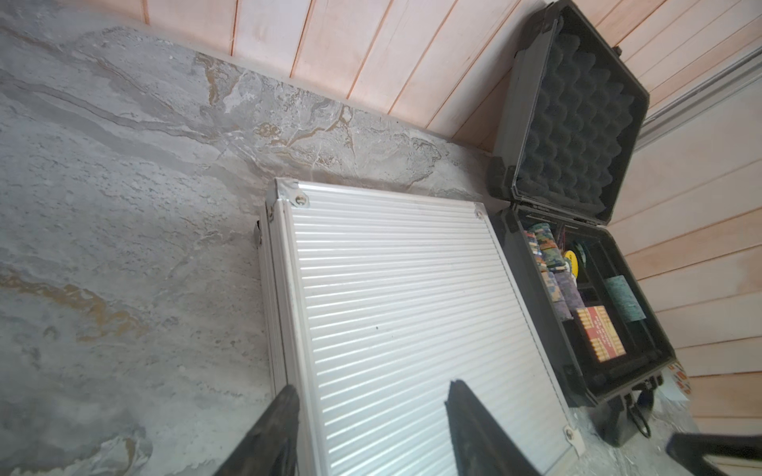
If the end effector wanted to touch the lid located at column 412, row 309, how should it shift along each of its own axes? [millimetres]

Right 24mm, down 24mm and forward 72mm.

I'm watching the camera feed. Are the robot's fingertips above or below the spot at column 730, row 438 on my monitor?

Above.

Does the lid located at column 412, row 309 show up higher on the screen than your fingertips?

Yes.

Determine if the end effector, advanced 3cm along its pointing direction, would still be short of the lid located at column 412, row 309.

Yes.

